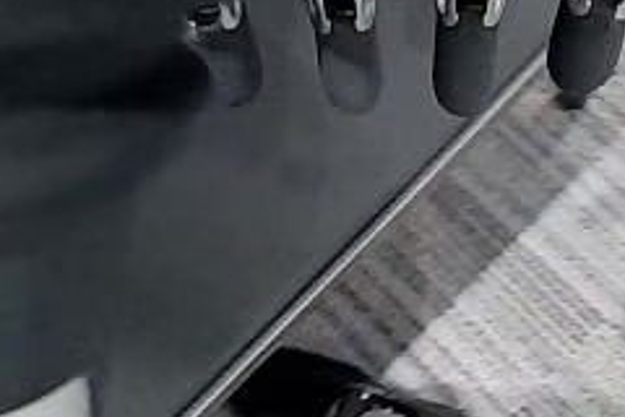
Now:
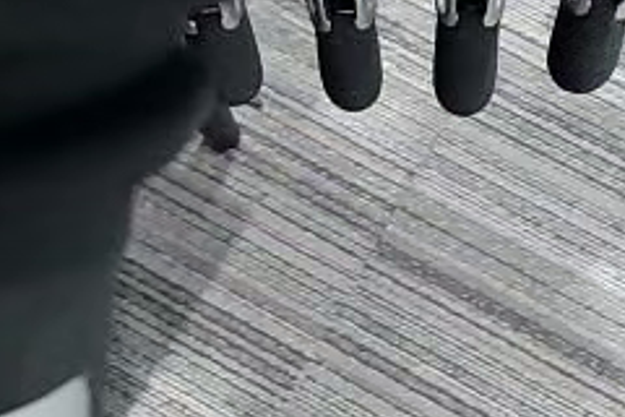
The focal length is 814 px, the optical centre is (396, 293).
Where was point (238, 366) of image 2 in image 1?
[537, 309]
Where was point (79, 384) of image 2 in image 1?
on the gripper
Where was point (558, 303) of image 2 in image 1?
out of view
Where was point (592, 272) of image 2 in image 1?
out of view
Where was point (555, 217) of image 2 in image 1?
out of view
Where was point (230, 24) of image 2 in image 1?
on the gripper
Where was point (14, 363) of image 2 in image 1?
on the gripper
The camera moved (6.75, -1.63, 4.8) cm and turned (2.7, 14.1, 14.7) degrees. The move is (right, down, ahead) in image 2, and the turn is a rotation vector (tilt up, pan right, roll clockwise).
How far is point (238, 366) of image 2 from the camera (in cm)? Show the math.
Same point in image 1: (537, 309)
Lens distortion: small
Without the rotation = (537, 309) rotated by (-2.7, -14.1, -14.7) degrees = (342, 336)
Shift in x = 342 - 238 = 104 px
Pixels from centre = 342 - 396 = -54 px
Depth = (focal length × move right - pixels from centre × move ahead) / shift = (814 × 6.75 - (-54) × 4.8) / 104 = (5494.5 - (-259.2)) / 104 = 5753.7 / 104 = 55.3 cm
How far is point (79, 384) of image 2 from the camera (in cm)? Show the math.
Same point in image 1: it moves with the camera, so can't triangulate
Depth by eye ≈ 9.2 cm
